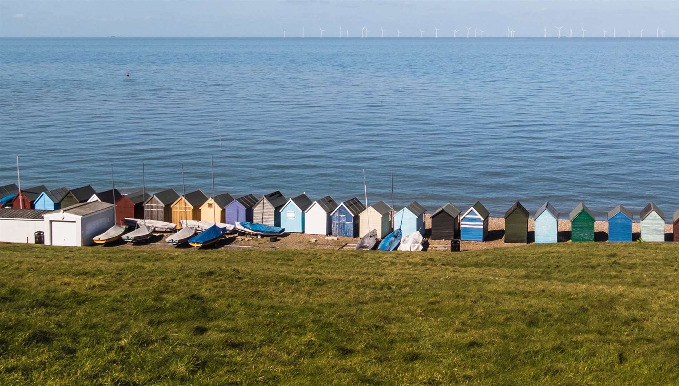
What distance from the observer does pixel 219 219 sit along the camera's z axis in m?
42.8

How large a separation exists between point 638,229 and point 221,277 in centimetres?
2994

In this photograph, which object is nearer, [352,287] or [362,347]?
[362,347]

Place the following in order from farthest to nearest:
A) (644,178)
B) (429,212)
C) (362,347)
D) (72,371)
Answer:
1. (644,178)
2. (429,212)
3. (362,347)
4. (72,371)

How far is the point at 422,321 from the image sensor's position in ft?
63.4

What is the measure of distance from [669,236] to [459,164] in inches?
1234

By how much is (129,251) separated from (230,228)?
8800 millimetres

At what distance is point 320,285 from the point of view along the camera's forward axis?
76.7 feet

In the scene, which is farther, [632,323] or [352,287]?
[352,287]

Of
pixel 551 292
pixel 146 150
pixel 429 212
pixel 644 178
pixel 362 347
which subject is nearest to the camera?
pixel 362 347

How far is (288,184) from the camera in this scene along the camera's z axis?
61.1 m

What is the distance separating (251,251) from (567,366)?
2053 centimetres

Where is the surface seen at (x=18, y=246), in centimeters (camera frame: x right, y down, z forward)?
(-1656, 274, 3416)

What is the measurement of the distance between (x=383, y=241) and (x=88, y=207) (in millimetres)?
18017

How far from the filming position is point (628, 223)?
38.5 meters

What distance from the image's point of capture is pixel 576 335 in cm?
1847

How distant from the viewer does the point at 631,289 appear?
23.6m

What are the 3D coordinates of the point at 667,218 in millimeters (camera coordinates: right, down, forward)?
(24109, 1881, 48688)

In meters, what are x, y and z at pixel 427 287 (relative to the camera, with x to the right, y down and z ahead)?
(3.19, 3.40, 23.88)

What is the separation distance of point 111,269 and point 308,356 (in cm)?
1088

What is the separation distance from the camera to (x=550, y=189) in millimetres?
58062

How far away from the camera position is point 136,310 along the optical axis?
1858cm
